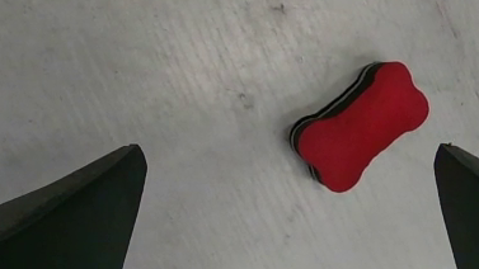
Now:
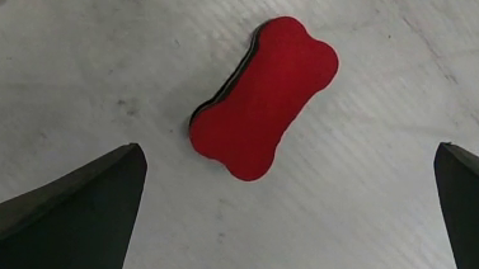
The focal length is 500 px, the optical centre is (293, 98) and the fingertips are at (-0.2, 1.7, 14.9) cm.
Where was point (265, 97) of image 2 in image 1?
[368, 123]
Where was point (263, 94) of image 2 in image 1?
[367, 120]
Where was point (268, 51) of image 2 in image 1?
[379, 86]
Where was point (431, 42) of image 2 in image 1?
out of view
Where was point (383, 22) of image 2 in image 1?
[460, 90]
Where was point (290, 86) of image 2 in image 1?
[388, 121]
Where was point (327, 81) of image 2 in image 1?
[416, 125]
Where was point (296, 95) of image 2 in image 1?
[390, 130]
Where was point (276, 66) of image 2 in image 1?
[382, 100]
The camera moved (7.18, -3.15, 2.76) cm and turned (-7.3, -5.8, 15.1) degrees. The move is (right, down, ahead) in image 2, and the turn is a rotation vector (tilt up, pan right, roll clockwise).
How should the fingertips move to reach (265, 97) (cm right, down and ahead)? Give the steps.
In image 1: (368, 123)
Lens distortion: small
With the camera's turn undone = (368, 123) rotated by (7.3, 5.8, -15.1) degrees = (416, 32)
Disparity in x = 416 - 265 = 151 px
Pixels from centre = 416 - 293 = 123 px
Depth = (focal length · move right - pixels from centre · move ahead) / disparity = (500 · 7.18 - 123 · 2.76) / 151 = (3590 - 339.48) / 151 = 3250.52 / 151 = 21.5 cm
Right of the camera = (x - centre x) · depth / focal length = (265 - 293) · 21.5 / 500 = -1.2 cm
Down from the camera = (y - centre y) · depth / focal length = (97 - 98) · 21.5 / 500 = 0.0 cm
From the fingertips = (right, down, depth) - fingertips = (-1.2, 0.0, 21.5) - (-0.2, 1.7, 14.9) = (-1.0, -1.7, 6.6) cm
If I closed now, would that point be between the fingertips? no
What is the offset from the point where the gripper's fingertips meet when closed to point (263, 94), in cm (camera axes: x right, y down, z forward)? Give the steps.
In image 1: (367, 120)
Lens distortion: small
With the camera's turn undone = (367, 120) rotated by (7.3, 5.8, -15.1) degrees = (414, 29)
Disparity in x = 414 - 263 = 151 px
Pixels from centre = 414 - 293 = 121 px
Depth = (focal length · move right - pixels from centre · move ahead) / disparity = (500 · 7.18 - 121 · 2.76) / 151 = (3590 - 333.96) / 151 = 3256.04 / 151 = 21.6 cm
Right of the camera = (x - centre x) · depth / focal length = (263 - 293) · 21.6 / 500 = -1.3 cm
Down from the camera = (y - centre y) · depth / focal length = (94 - 98) · 21.6 / 500 = -0.2 cm
From the fingertips = (right, down, depth) - fingertips = (-1.3, -0.2, 21.6) - (-0.2, 1.7, 14.9) = (-1.1, -1.9, 6.7) cm
If I closed now, would that point be between the fingertips? no
